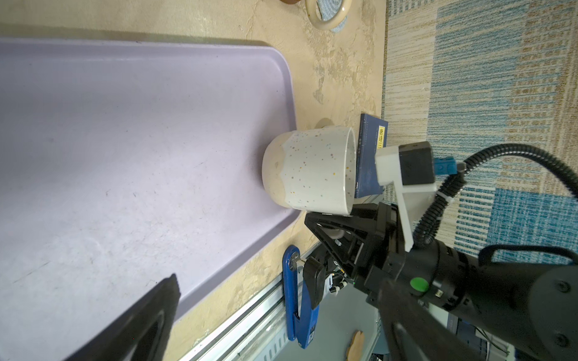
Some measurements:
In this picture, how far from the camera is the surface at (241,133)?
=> ~0.233 m
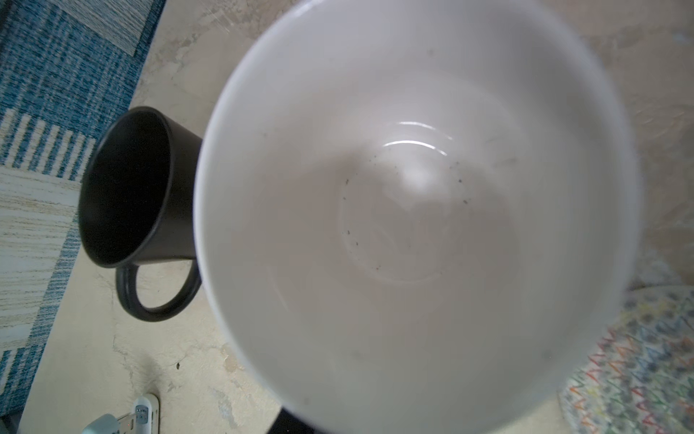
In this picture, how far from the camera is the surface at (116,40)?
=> ~0.385 m
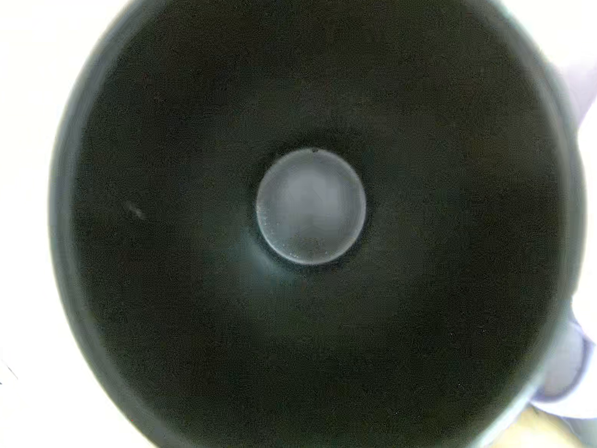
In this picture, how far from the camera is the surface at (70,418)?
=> ~0.200 m
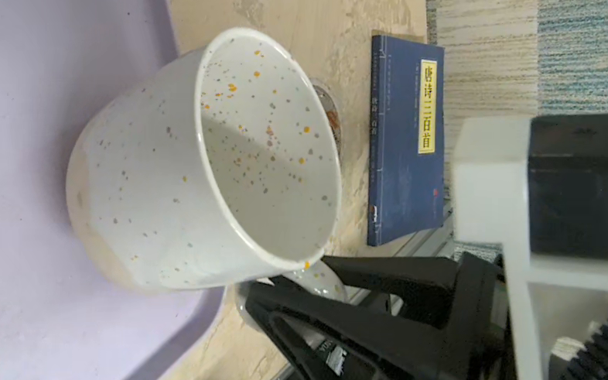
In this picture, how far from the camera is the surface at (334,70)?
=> ~0.434 m
